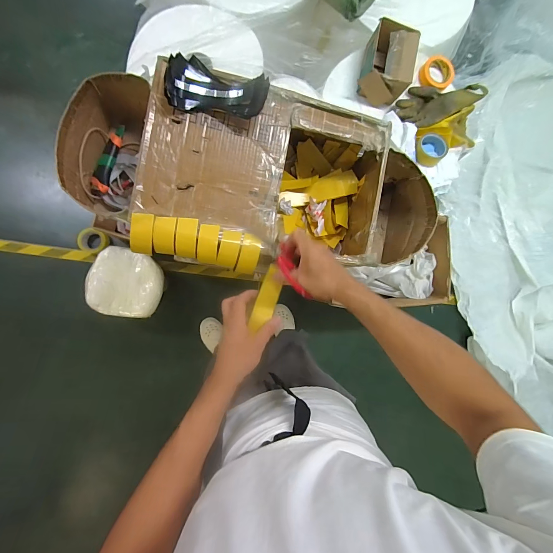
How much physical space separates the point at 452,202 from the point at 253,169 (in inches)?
51.47

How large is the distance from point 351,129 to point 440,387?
0.488 metres

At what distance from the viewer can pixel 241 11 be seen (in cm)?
89.8

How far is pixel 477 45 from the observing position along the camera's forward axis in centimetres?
145.0

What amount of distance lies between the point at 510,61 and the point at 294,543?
2163mm

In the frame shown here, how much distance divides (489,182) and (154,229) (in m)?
1.707

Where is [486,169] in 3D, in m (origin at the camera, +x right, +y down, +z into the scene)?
(1.082, -0.550, 1.528)

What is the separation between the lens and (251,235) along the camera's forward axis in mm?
556

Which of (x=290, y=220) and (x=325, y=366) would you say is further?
(x=325, y=366)

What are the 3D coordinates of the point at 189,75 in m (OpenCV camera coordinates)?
(-0.147, -0.342, 0.505)

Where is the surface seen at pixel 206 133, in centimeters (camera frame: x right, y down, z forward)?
(-12.9, -26.2, 54.6)

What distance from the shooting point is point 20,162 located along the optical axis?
132.9 centimetres

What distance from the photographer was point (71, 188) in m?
0.557

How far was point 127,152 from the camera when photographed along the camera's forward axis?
67.0 cm

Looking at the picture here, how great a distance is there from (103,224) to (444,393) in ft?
3.814

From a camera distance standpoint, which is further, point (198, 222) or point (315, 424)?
point (198, 222)

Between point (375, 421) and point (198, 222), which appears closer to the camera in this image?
point (198, 222)

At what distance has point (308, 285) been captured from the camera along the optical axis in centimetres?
46.9

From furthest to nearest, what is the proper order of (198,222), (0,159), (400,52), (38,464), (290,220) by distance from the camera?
(38,464), (0,159), (400,52), (290,220), (198,222)

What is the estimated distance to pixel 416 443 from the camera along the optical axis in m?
1.221

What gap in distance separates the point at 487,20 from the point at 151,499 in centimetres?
218.1

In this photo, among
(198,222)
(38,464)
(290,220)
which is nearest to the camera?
(198,222)

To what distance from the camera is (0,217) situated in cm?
131.3
